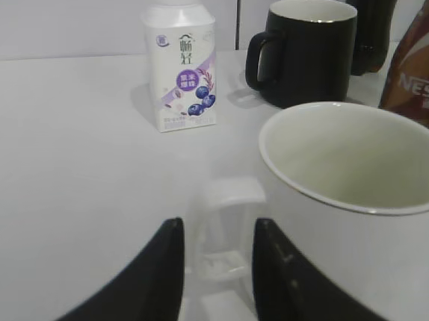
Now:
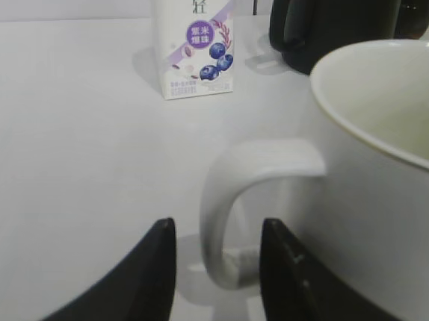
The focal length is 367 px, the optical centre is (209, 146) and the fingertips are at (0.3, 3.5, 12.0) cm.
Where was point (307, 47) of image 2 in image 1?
[278, 85]
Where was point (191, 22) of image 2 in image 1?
[180, 71]
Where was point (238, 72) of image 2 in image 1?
[220, 107]
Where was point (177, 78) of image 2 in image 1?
[169, 114]
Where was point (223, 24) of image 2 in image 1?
[206, 71]
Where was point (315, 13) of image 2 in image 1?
[283, 58]
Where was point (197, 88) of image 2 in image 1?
[186, 122]
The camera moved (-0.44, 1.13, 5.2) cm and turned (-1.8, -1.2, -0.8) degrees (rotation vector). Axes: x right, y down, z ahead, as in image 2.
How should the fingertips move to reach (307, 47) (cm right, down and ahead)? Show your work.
In image 1: (278, 85)
Lens distortion: small
Without the rotation = (278, 85) rotated by (1.8, 1.2, 0.8) degrees = (287, 74)
Parallax in y = 74 - 47 = 27 px
Pixels from centre = 74 - 146 = -72 px
Depth = (focal length * move down - pixels from centre * move ahead) / parallax = (367 * 1.13 - (-72) * 5.2) / 27 = (414.71 - (-374.4)) / 27 = 789.11 / 27 = 29.2 cm
Right of the camera = (x - centre x) * depth / focal length = (307 - 209) * 29.2 / 367 = 7.8 cm
Down from the camera = (y - centre y) * depth / focal length = (47 - 146) * 29.2 / 367 = -7.9 cm
From the fingertips = (right, down, depth) - fingertips = (7.8, -7.9, 29.2) - (0.3, 3.5, 12.0) = (7.5, -11.4, 17.2) cm
Would the fingertips close on that exact spot? no
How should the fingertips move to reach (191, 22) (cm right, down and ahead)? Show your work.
In image 1: (180, 71)
Lens distortion: small
Without the rotation = (180, 71) rotated by (1.8, 1.2, 0.8) degrees = (189, 59)
Parallax in y = 59 - 22 = 37 px
Pixels from centre = 59 - 146 = -87 px
Depth = (focal length * move down - pixels from centre * move ahead) / parallax = (367 * 1.13 - (-87) * 5.2) / 37 = (414.71 - (-452.4)) / 37 = 867.11 / 37 = 23.4 cm
Right of the camera = (x - centre x) * depth / focal length = (191 - 209) * 23.4 / 367 = -1.1 cm
Down from the camera = (y - centre y) * depth / focal length = (22 - 146) * 23.4 / 367 = -7.9 cm
From the fingertips = (right, down, depth) - fingertips = (-1.1, -7.9, 23.4) - (0.3, 3.5, 12.0) = (-1.4, -11.4, 11.4) cm
Would the fingertips close on that exact spot? no
